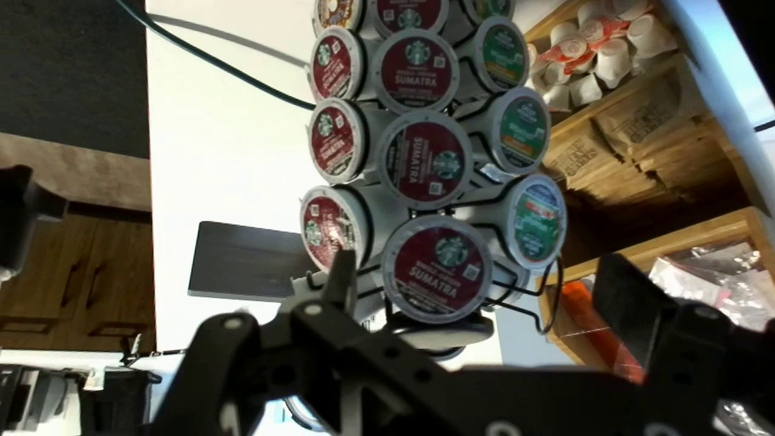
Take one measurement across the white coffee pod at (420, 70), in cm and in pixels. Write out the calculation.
True size ≈ 5.0 cm
Edges: (370, 73), (459, 68)
Apparent size = sqrt((459 - 370)^2 + (73 - 68)^2) = 89 px
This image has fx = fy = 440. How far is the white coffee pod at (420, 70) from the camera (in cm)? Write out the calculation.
Distance = focal length * true size / apparent size = 440 * 5.0 / 89 = 24.7 cm
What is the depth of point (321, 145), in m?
0.265
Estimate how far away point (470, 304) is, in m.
0.197
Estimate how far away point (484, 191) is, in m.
0.237
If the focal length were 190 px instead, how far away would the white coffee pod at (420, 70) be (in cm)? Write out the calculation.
Distance = focal length * true size / apparent size = 190 * 5.0 / 89 = 10.7 cm
